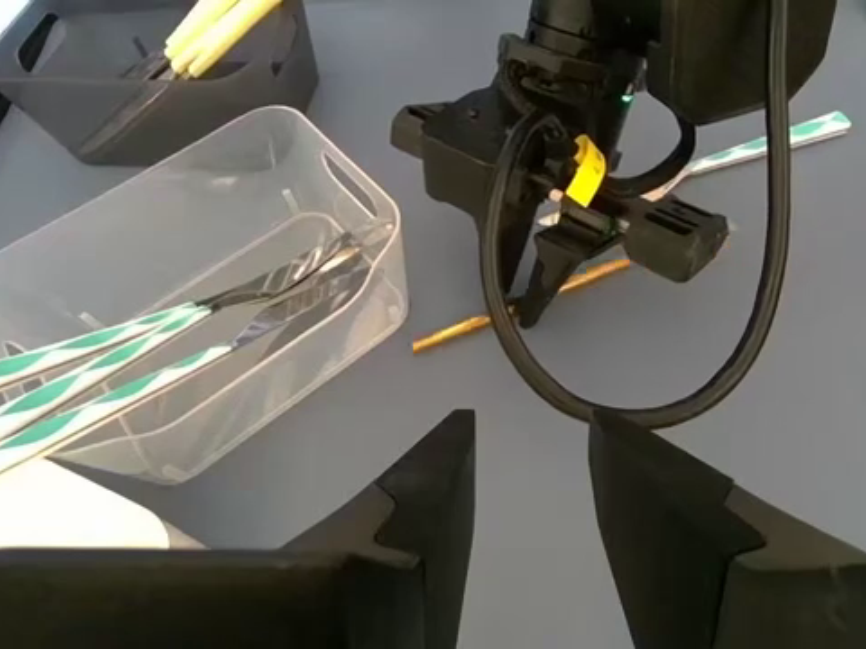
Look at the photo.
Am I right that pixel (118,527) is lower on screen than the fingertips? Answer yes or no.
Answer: Yes.
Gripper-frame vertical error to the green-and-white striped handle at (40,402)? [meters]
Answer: Move the gripper 0.057 m down.
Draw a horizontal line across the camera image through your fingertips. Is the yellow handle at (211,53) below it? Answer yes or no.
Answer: No.
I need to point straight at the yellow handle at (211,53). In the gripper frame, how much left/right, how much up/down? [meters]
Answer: Shift 0.194 m left and 0.099 m up.
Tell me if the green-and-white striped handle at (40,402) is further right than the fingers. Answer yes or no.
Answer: No.
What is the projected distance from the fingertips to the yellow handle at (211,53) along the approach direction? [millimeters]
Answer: I'd say 346 mm.
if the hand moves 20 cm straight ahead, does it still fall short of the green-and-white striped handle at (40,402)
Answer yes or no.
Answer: No.
